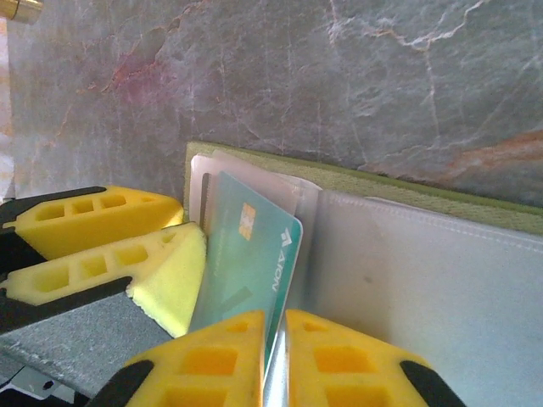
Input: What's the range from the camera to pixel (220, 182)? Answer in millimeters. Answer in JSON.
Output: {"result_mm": 127}
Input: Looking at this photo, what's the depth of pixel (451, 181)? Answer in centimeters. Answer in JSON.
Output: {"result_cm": 7.5}
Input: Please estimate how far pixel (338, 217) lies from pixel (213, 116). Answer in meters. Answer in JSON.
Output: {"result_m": 0.071}
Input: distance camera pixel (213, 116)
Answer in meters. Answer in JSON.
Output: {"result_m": 0.133}
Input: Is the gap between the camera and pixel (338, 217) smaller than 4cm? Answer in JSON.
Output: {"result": false}
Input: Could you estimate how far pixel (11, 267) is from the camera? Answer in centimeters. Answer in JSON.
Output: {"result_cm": 12.5}
